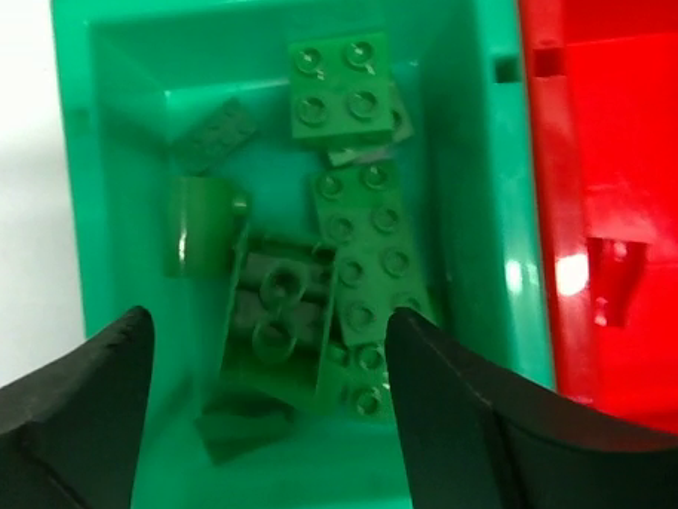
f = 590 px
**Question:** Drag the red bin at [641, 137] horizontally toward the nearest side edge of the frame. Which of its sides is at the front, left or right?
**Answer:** right

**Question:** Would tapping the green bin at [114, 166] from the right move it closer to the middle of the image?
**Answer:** no

